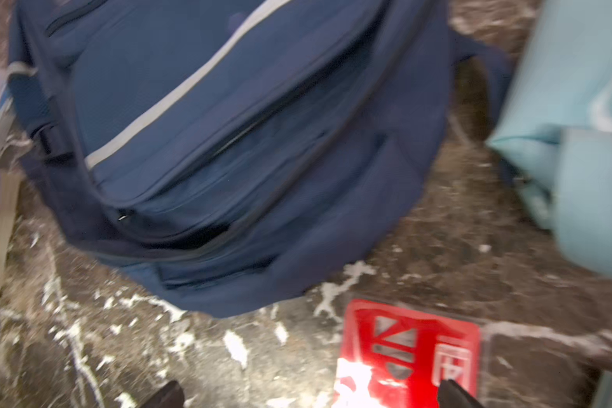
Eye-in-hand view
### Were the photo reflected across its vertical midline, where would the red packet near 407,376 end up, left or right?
left

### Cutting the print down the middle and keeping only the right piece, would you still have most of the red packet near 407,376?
yes

